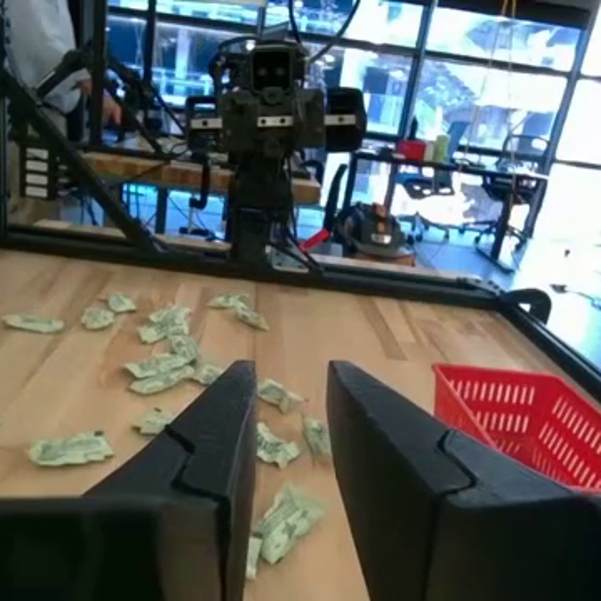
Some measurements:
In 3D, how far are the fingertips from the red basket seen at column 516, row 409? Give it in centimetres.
roughly 40.6 cm

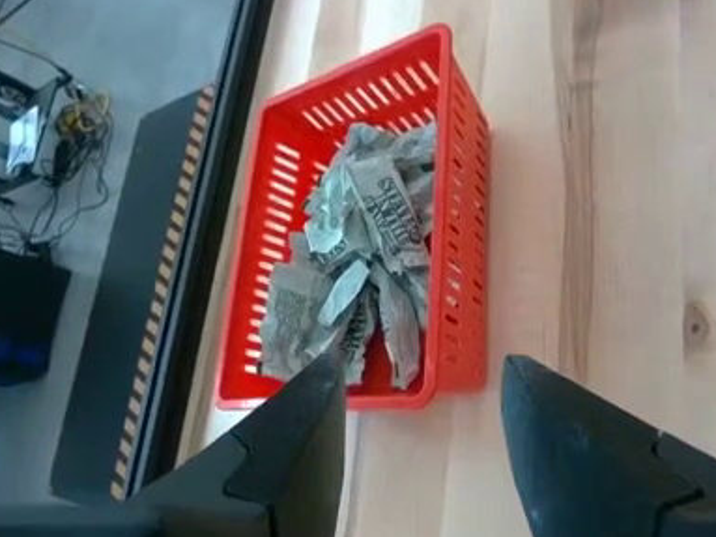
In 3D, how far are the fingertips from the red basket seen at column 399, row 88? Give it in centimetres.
roughly 19.2 cm

